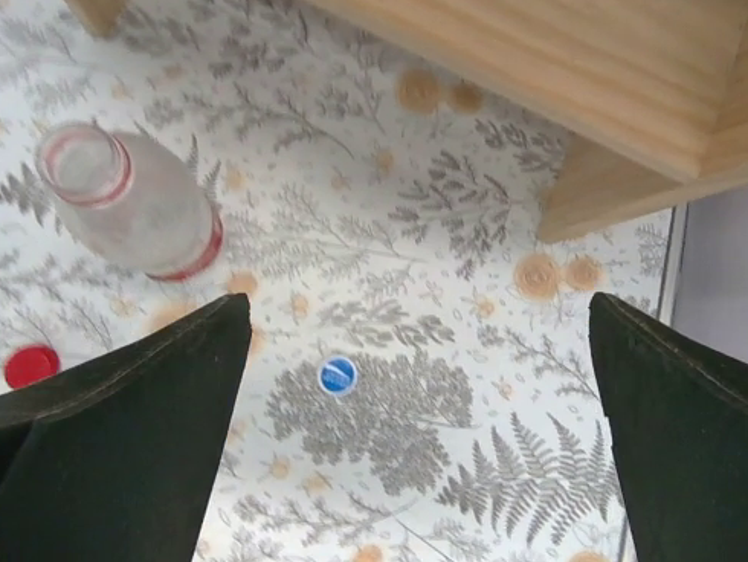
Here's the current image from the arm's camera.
What left-right shift would put the TCP in line with the red bottle cap in centimeters? Reply in plain English. Maybe 26.6 centimetres to the left.
Moving forward 5 centimetres along where it's aimed, does the hand stay short of the red bottle cap? yep
